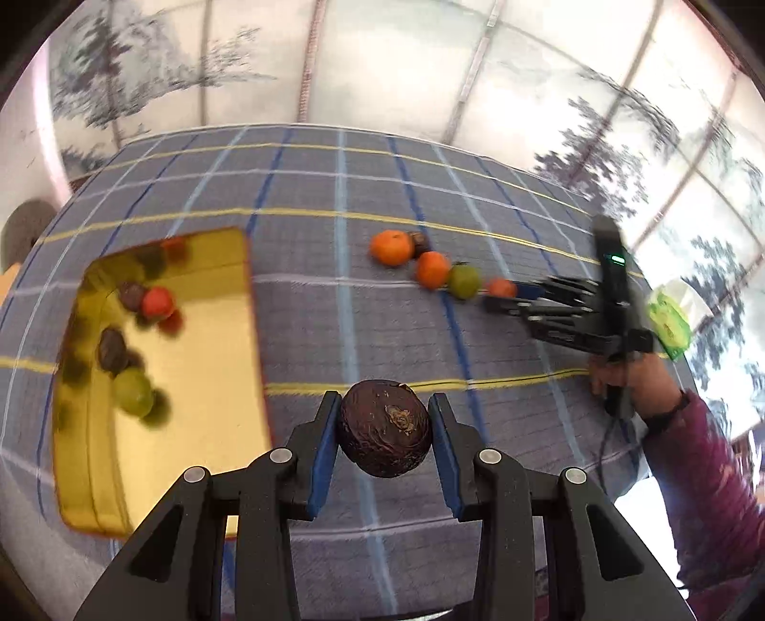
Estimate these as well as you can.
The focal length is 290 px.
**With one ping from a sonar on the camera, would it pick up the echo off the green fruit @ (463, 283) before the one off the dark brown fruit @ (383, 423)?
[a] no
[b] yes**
[a] no

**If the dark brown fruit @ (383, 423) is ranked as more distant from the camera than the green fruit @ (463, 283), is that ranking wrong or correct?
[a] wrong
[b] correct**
[a] wrong

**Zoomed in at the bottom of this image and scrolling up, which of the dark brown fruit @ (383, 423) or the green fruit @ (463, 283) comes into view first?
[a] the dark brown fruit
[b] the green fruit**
[a] the dark brown fruit

